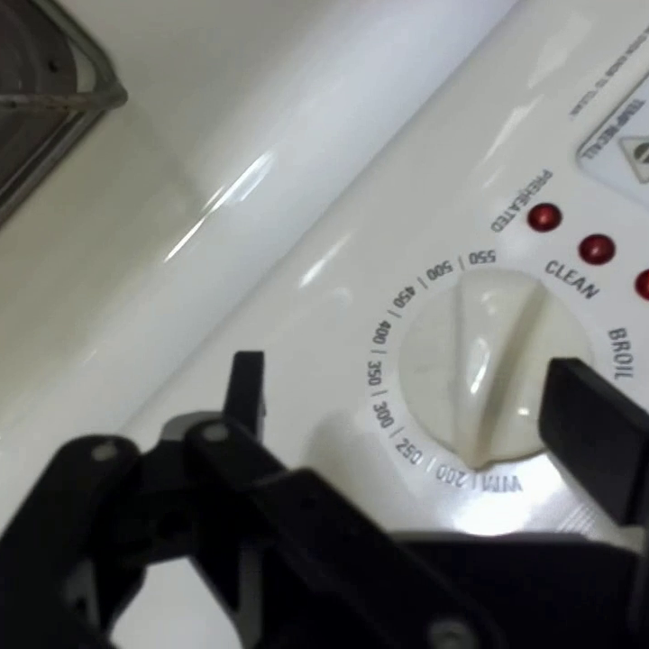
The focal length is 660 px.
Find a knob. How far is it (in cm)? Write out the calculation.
Location: (426, 361)
Edges: (429, 436), (556, 297)
Size in the image = sqrt((556 - 429)**2 + (436 - 297)**2) = 188 px
Real size ~ 5.3 cm
Distance from the camera = focal length * real size / size in the image = 660 * 5.3 / 188 = 18.6 cm
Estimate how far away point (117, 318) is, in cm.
36.4
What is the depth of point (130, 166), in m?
0.340
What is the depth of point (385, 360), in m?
0.204
